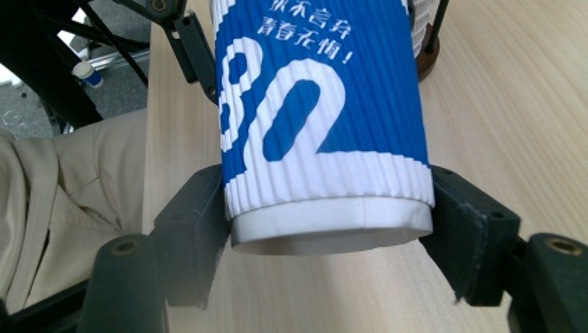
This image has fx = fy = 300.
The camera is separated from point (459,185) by 3.2 inches.
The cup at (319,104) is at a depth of 2.6 inches.
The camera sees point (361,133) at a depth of 2.6 inches.
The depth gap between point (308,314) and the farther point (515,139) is 1.3 inches.
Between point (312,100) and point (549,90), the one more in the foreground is point (312,100).
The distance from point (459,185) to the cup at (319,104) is 1.9 inches.
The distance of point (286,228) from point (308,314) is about 6.3 inches.
